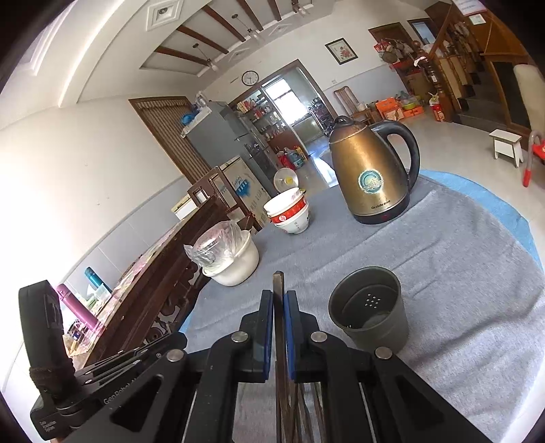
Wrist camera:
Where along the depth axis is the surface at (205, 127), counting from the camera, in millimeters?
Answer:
Roughly 2582 millimeters from the viewpoint.
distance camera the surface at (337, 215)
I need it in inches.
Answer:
Roughly 22.3 inches from the viewpoint.
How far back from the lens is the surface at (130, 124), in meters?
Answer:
The surface at (130, 124) sits about 1.822 meters away.
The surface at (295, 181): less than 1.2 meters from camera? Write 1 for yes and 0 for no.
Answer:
0
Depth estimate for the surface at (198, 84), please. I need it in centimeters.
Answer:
Estimated at 320.1 centimeters.
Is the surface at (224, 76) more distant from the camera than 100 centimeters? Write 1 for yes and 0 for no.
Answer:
1
